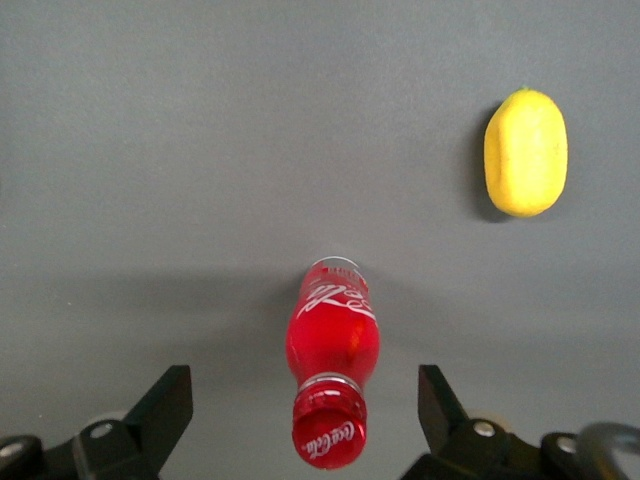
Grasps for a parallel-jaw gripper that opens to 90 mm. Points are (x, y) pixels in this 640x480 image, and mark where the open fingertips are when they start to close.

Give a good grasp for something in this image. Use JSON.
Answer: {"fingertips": [[459, 164], [571, 151]]}

